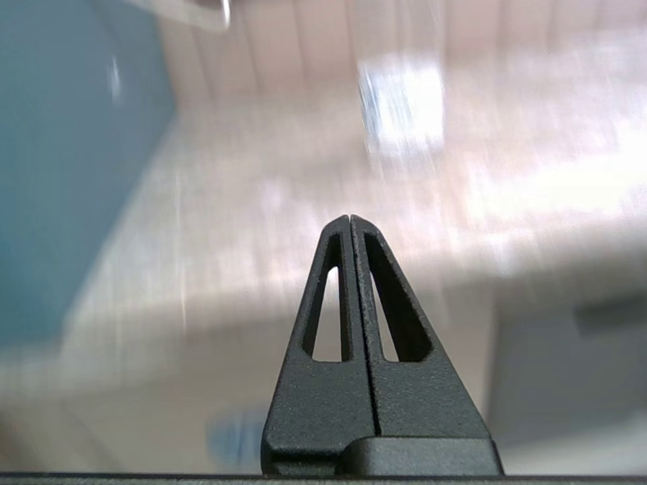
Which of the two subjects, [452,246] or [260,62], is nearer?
[452,246]

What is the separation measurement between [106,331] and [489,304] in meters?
0.229

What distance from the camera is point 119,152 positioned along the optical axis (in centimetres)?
41.4

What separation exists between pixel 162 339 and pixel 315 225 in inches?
5.42

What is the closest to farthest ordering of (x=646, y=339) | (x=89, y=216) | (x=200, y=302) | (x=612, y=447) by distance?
(x=200, y=302) < (x=89, y=216) < (x=646, y=339) < (x=612, y=447)

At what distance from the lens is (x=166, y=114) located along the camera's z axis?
1.904ft

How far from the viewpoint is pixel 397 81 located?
0.326m

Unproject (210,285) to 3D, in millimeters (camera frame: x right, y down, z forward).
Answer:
(-74, 28, 284)

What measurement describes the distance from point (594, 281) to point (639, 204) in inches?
2.69

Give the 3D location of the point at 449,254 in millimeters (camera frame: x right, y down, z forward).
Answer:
(78, 7, 274)

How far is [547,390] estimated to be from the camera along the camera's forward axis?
475 millimetres

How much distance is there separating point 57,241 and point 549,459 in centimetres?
61.6

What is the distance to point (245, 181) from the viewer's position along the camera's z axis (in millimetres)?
420

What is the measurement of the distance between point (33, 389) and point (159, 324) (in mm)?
78

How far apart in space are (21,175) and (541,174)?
0.360 m

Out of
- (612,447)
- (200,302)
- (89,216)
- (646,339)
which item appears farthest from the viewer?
(612,447)

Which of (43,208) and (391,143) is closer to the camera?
(43,208)

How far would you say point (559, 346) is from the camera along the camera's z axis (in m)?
0.432

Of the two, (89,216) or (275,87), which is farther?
(275,87)

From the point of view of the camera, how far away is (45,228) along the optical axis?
27.2 centimetres

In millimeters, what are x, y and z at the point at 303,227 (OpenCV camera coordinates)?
(-15, -11, 330)

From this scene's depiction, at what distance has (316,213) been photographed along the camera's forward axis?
34.4 centimetres

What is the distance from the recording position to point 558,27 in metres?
0.666
